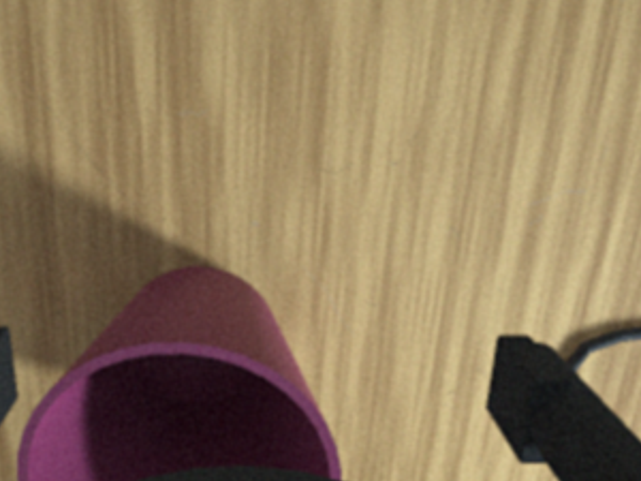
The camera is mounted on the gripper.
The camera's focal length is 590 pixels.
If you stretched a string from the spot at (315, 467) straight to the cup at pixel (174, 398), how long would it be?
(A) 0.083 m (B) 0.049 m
(A) 0.083 m
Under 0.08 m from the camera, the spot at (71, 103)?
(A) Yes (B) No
(B) No
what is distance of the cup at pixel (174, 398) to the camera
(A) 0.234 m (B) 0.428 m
(A) 0.234 m
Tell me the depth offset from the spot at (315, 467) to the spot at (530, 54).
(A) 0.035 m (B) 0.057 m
(A) 0.035 m
